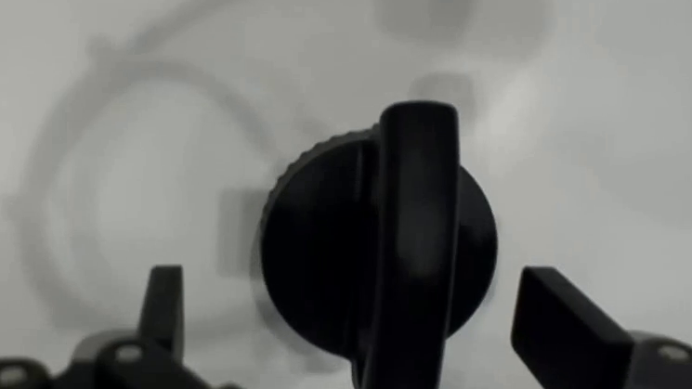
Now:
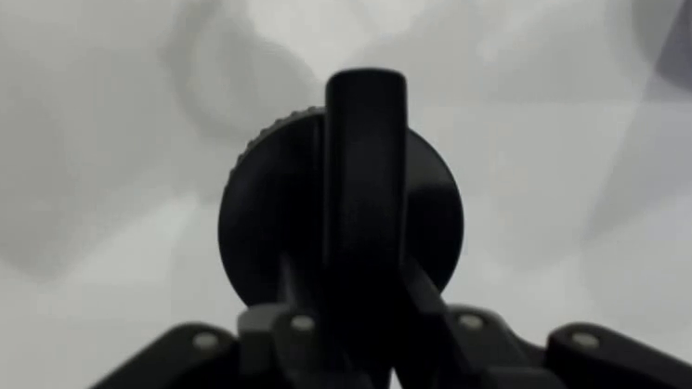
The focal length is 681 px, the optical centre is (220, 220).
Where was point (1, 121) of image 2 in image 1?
[75, 294]
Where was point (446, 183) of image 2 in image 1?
moved
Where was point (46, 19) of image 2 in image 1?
[136, 152]
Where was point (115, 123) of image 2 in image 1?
[235, 285]
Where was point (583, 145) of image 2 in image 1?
out of view
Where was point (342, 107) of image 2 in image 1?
moved
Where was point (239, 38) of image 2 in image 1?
hidden
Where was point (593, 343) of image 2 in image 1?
on the gripper
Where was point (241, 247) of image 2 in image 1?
moved
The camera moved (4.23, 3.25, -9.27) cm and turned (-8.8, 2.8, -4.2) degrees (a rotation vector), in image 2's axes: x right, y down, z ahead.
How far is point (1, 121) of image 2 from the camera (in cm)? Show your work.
In image 1: (75, 294)
Lens distortion: small
Corrected for the turn = (75, 294) rotated by (8.8, -2.8, 4.2) degrees = (39, 177)
Parallax in y = 177 - 121 = 56 px
Pixels from centre = 177 - 220 = -43 px
Depth = (focal length × move down - pixels from centre × move ahead) / parallax = (681 × 3.25 - (-43) × (-9.27)) / 56 = (2213.25 - 398.61) / 56 = 1814.64 / 56 = 32.4 cm
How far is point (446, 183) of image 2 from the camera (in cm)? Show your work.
In image 1: it moved, so can't triangulate
Estimated depth ≈ 18.3 cm
